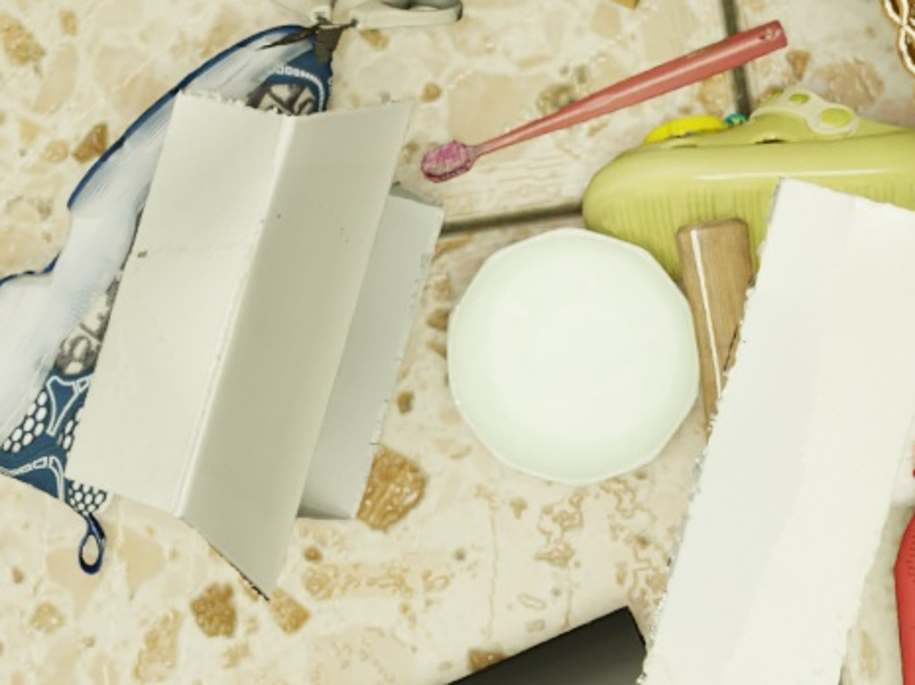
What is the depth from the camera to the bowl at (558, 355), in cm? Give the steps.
Edge pixels: (572, 227), (572, 485)
Real size across the line of sight ≈ 12.0 cm
Size in the image = 485 - 227 = 258 px
Focal length ≈ 1810 px
Depth = focal length · real size / size in the image = 1810 · 12.0 / 258 = 84.2 cm
